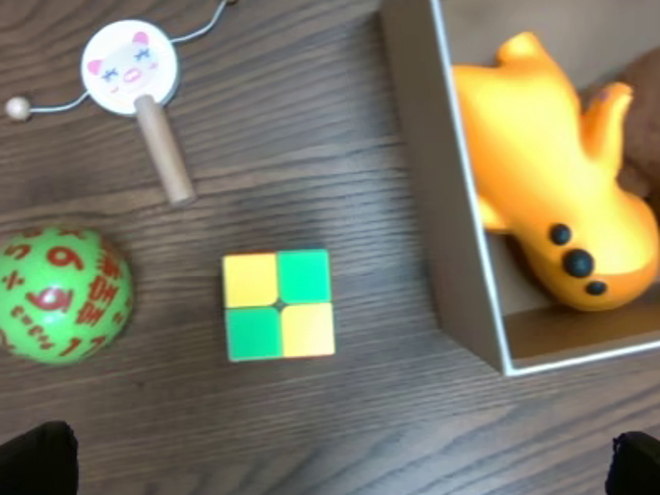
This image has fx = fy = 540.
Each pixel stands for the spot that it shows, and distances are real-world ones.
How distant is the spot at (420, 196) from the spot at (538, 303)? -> My estimate is 9.2 cm.
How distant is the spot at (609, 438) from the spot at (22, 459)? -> My estimate is 31.8 cm.
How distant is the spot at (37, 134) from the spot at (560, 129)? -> My estimate is 26.7 cm.
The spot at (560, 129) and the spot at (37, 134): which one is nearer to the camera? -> The spot at (560, 129), I think.
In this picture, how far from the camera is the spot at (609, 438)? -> The camera is 30.7 cm from the spot at (609, 438).
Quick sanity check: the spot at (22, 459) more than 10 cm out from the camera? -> no
